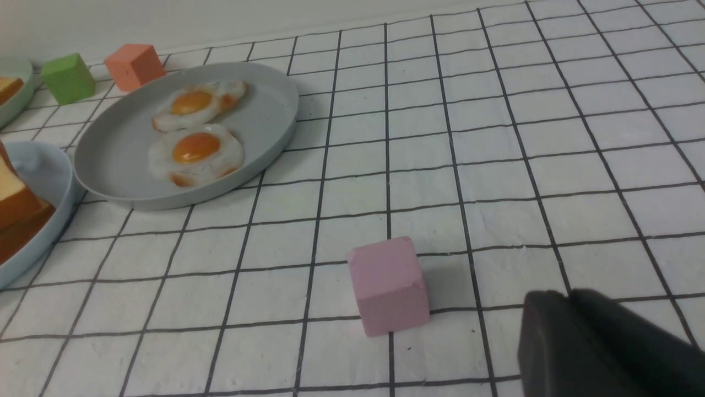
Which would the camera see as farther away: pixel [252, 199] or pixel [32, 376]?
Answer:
pixel [252, 199]
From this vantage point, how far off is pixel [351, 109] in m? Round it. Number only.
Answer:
0.43
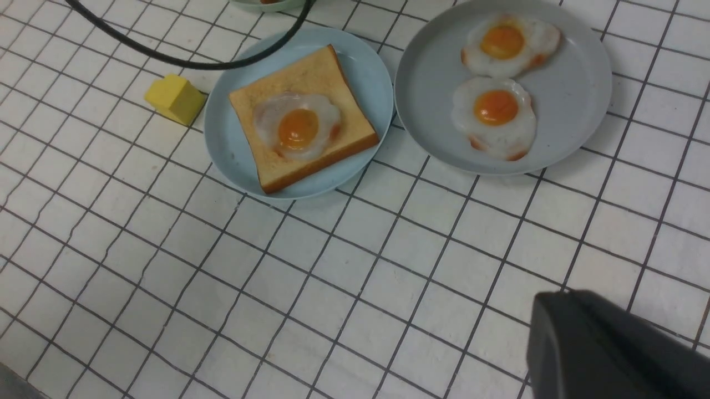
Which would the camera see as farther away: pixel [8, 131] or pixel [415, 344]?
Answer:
pixel [8, 131]
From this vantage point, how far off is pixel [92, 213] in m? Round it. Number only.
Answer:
0.51
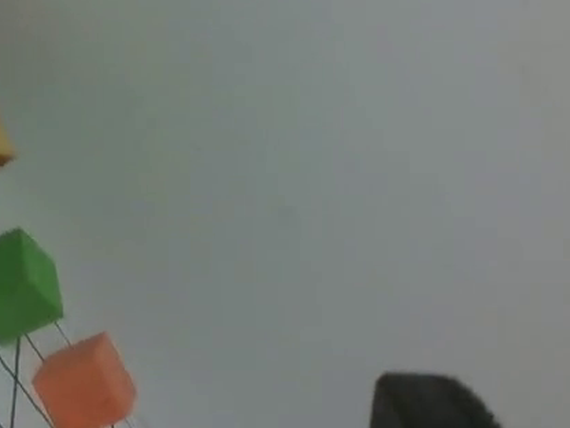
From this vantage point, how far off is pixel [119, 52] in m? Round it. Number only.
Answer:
0.59
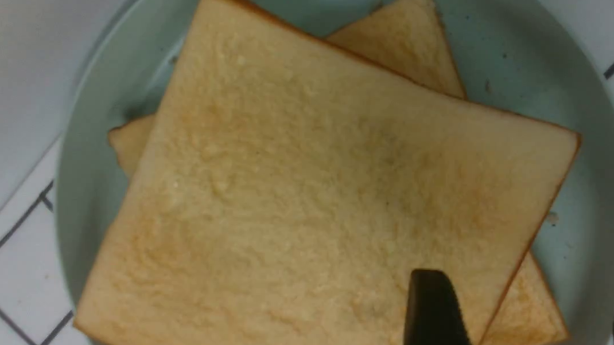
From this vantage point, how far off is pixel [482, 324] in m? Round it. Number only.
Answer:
0.16
